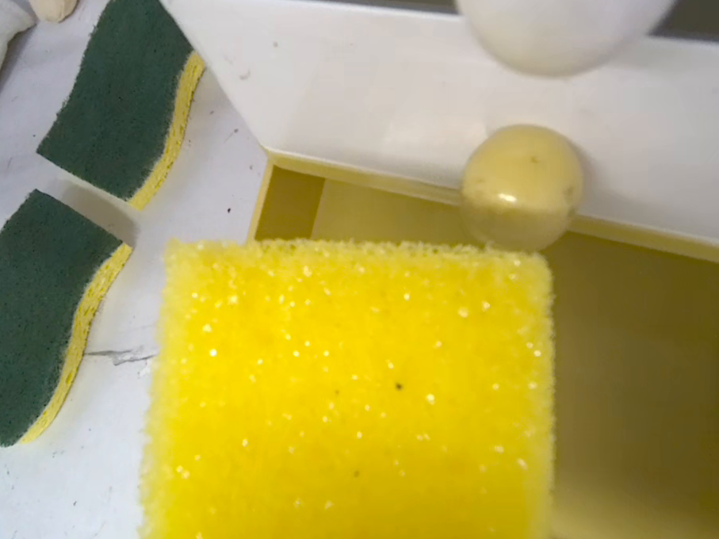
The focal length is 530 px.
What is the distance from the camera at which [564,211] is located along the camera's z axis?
0.12 m

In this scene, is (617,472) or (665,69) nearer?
(665,69)

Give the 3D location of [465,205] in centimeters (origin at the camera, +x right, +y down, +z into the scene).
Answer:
(2.6, -1.4, 13.6)

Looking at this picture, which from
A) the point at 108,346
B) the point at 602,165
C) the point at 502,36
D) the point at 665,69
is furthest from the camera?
the point at 108,346

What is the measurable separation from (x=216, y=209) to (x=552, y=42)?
0.23 metres

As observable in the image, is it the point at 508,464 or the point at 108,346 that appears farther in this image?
the point at 108,346

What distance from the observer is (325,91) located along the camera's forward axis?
14.5 centimetres

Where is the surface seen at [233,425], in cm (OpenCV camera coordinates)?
(-2.1, 2.4, 8.6)

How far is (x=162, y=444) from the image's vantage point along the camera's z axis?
8.8 cm

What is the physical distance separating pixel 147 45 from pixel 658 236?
10.34 inches

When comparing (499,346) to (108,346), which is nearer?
(499,346)

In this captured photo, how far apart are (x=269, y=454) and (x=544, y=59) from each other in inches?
2.62

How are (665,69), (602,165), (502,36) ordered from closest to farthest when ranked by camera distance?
(502,36), (665,69), (602,165)

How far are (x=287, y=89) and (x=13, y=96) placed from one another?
0.28 m

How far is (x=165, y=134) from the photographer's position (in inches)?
11.14

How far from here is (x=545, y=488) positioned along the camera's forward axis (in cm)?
8.3

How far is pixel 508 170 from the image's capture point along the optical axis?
12.6 centimetres

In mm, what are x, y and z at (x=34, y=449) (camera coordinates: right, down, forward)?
(-170, 88, 263)

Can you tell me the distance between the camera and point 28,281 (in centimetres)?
26.7

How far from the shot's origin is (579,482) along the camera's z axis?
206mm

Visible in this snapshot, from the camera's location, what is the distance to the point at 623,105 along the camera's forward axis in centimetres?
11.4

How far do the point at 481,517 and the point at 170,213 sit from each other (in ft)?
0.82

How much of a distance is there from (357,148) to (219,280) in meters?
0.08
